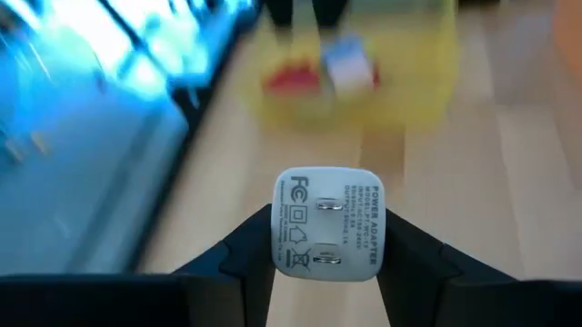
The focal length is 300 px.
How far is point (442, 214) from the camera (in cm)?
27.6
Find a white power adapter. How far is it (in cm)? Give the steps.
Position in the image: (328, 213)
Edge pixels: (271, 224), (385, 224)
Apparent size = 385 − 271 = 114 px
Actual size ≈ 3.1 cm
Distance = focal length × actual size / apparent size = 300 × 3.1 / 114 = 8.2 cm
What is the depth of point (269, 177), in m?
0.360
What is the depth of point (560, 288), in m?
0.035
